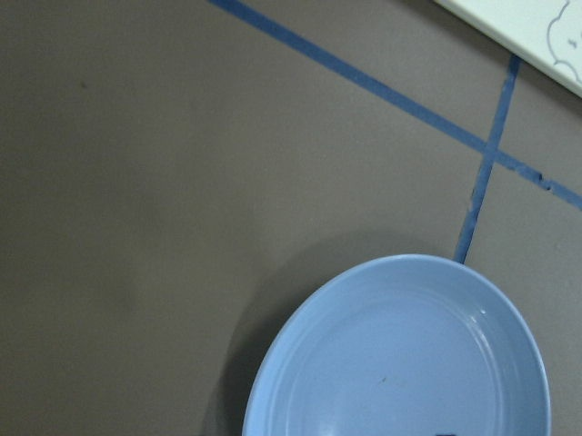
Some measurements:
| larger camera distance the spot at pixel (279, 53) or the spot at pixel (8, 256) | The spot at pixel (279, 53). |
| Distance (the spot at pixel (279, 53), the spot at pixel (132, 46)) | 3 inches. |
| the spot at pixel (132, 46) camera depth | 9 inches. |
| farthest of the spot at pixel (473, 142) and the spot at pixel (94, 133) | The spot at pixel (473, 142). |
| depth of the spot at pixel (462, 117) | 12 inches. |
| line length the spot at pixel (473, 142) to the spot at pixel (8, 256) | 12 inches. |
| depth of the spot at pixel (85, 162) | 9 inches. |
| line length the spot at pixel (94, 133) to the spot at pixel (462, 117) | 9 inches. |
